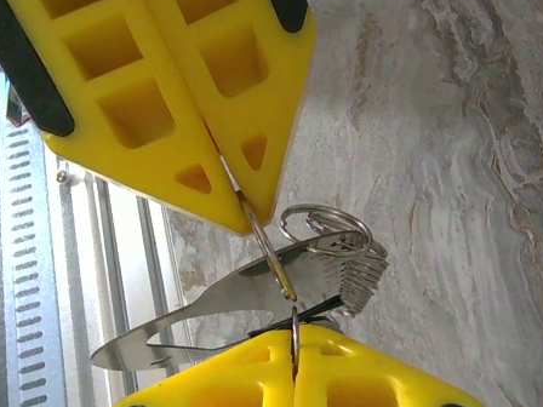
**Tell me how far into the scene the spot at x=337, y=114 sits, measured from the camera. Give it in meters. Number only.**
0.392

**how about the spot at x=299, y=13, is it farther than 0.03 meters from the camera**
Yes

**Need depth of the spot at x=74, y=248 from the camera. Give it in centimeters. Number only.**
37.2

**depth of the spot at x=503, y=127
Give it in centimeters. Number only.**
37.4

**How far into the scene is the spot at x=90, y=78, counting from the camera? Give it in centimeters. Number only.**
8.3

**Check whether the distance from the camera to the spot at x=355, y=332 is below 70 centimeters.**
Yes

